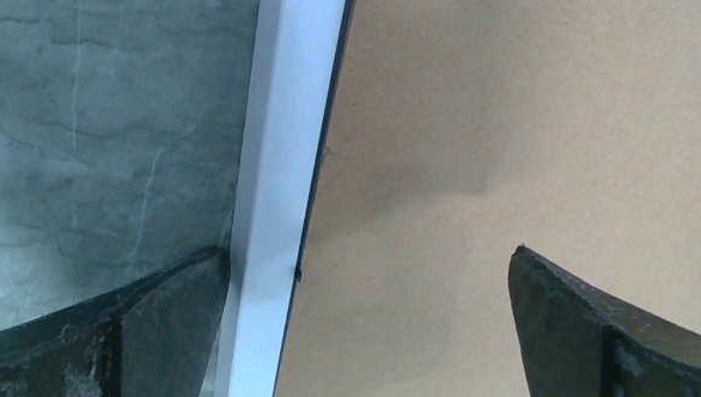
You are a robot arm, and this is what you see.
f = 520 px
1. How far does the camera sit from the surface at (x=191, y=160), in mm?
About 137 mm
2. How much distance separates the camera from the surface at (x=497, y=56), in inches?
About 6.1 in
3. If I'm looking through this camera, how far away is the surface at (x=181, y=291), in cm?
About 12.0 cm
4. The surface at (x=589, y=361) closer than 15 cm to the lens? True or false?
True
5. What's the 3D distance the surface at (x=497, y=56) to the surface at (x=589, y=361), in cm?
About 9.9 cm
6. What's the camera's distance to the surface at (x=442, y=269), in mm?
About 189 mm
